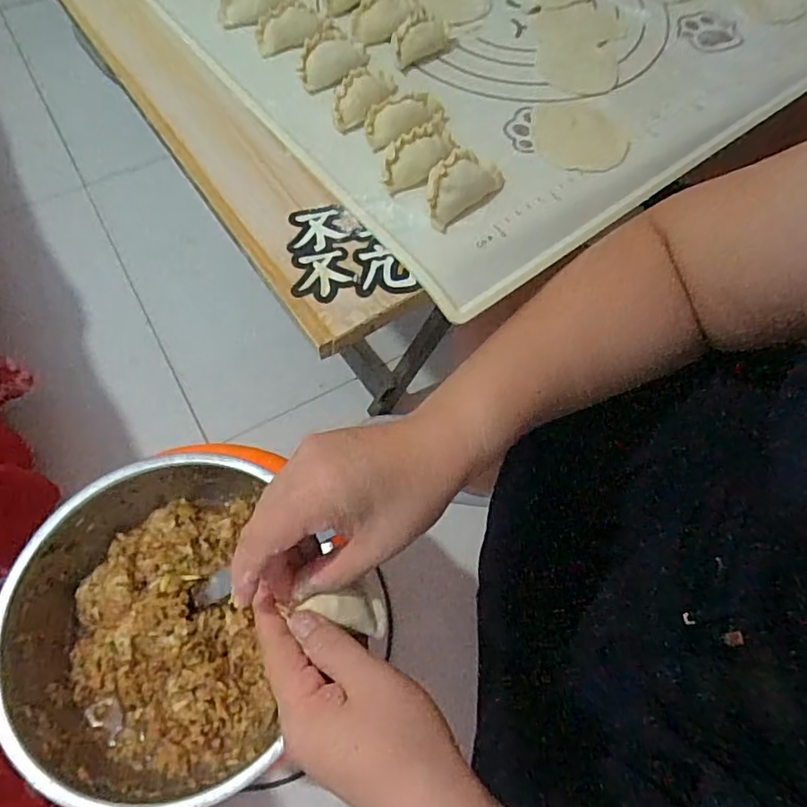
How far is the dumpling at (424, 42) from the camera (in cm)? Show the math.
Edges: (395, 51), (447, 27)
True size ≈ 4.2 cm
Size in pixels = √((447 - 395)² + (51 - 27)²) = 57 px
Focal length ≈ 580 px
Distance from the camera = focal length · true size / size in pixels = 580 · 4.2 / 57 = 42.7 cm
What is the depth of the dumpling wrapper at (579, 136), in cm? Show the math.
Edges: (531, 138), (628, 138)
True size ≈ 6.7 cm
Size in pixels = 628 - 531 = 97 px
Distance from the camera = focal length · true size / size in pixels = 580 · 6.7 / 97 = 40.1 cm
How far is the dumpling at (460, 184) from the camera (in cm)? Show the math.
Edges: (432, 223), (499, 169)
True size ≈ 5.3 cm
Size in pixels = √((499 - 432)² + (223 - 169)²) = 86 px
Distance from the camera = focal length · true size / size in pixels = 580 · 5.3 / 86 = 35.7 cm
